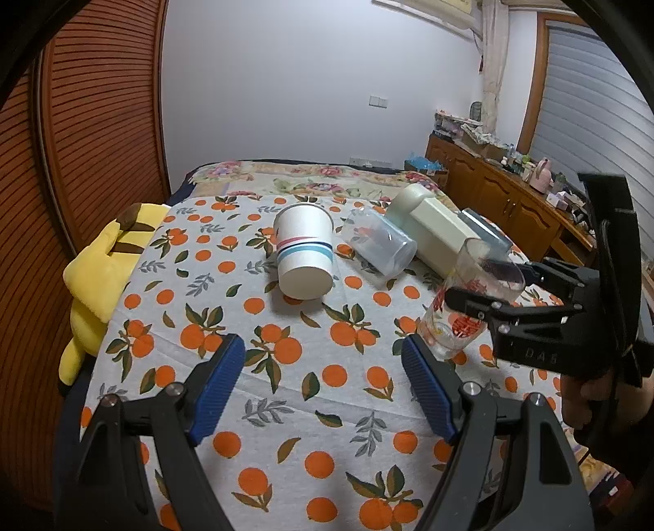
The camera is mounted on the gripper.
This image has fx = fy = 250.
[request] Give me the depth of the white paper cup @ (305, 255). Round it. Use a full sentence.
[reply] The range from the camera to the white paper cup @ (305, 255) is 22 cm.
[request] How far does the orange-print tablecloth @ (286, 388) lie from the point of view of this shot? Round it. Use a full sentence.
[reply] Looking through the camera, the orange-print tablecloth @ (286, 388) is about 18 cm away.
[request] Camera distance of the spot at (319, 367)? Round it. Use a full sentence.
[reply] The camera is separated from the spot at (319, 367) by 20 cm.
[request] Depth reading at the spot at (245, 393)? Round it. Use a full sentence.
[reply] Measured from the camera, the spot at (245, 393) is 17 cm away.
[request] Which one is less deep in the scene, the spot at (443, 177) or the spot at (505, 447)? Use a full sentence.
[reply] The spot at (443, 177) and the spot at (505, 447) differ in depth, and the closer of them is the spot at (505, 447).
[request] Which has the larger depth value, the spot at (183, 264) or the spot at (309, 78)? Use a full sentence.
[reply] Of the spot at (183, 264) and the spot at (309, 78), the more remote from the camera is the spot at (309, 78).
